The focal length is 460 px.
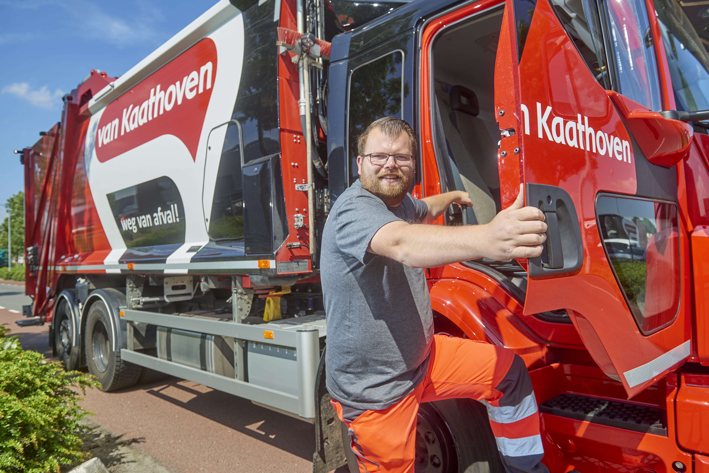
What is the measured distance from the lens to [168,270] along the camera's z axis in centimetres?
402

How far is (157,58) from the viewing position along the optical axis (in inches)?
164

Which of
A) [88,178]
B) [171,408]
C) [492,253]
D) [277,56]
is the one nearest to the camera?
[492,253]

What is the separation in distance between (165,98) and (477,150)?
2724 mm

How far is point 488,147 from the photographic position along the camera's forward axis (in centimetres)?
338

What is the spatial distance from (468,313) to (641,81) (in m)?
1.17

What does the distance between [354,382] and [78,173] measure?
218 inches

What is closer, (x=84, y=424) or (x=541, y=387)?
(x=541, y=387)

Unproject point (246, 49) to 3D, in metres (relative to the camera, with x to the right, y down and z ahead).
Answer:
(-0.76, -1.31, 3.25)

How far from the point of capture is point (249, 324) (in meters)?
3.16

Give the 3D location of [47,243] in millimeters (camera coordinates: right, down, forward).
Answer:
(-4357, 98, 6594)

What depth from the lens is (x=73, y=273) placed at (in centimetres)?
585

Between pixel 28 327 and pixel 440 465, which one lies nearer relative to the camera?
pixel 440 465

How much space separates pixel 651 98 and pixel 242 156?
94.3 inches

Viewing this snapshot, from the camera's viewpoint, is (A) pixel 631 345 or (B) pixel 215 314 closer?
(A) pixel 631 345

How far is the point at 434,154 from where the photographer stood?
229cm

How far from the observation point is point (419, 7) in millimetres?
2367

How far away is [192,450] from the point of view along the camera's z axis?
139 inches

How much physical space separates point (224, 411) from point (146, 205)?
2090 millimetres

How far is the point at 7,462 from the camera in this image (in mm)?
2398

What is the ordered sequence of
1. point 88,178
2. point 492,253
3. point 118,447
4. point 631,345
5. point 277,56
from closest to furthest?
point 492,253
point 631,345
point 277,56
point 118,447
point 88,178

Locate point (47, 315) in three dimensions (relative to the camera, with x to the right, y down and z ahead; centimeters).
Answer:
(-451, 116, 683)

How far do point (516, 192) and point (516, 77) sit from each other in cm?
33
